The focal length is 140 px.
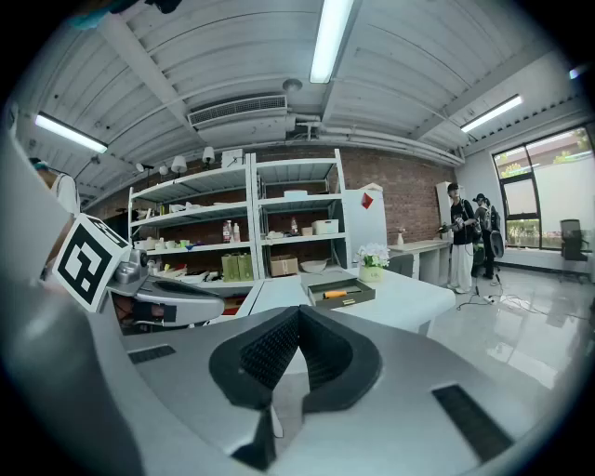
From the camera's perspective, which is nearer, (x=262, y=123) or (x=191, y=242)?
(x=262, y=123)

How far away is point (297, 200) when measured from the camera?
1.423 m

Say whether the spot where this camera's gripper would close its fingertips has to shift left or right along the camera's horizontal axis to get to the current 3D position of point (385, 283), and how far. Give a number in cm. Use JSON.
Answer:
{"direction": "right", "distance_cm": 42.9}

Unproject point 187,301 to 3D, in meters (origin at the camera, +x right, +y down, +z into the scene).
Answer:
(-0.119, 0.067, 0.120)

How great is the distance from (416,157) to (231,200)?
146.05 inches

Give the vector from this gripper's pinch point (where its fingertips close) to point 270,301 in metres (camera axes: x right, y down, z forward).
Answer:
(-0.111, 0.209, 0.446)

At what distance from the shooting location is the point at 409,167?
222.2 cm

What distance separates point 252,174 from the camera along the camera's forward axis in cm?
139.3

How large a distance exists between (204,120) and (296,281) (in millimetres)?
2137

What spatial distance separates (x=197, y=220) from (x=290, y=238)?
1576mm

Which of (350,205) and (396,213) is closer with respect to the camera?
(350,205)

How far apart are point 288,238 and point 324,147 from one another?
176.8 cm

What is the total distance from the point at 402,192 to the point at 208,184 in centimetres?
318.6

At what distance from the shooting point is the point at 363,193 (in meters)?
1.529

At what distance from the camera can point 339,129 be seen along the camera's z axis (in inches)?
66.38

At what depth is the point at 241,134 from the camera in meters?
1.657

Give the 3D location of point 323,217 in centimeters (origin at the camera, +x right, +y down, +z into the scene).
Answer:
(38.1, -32.5, 206.0)

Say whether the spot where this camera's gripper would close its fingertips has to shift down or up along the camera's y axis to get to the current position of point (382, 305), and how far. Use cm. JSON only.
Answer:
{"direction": "down", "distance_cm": 17.9}

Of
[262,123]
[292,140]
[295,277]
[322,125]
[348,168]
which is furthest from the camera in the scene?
[348,168]

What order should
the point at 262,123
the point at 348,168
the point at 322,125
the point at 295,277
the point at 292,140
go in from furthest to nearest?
the point at 348,168, the point at 292,140, the point at 322,125, the point at 262,123, the point at 295,277

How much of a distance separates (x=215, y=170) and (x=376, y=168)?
2.520 meters

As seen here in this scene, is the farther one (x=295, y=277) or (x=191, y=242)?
(x=191, y=242)

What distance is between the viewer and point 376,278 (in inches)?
25.24

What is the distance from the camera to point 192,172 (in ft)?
6.304

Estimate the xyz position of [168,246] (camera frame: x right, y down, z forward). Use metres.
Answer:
(-1.626, 0.100, 1.395)

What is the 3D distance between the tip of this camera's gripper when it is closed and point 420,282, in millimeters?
731

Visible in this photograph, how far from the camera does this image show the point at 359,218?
1.542 m
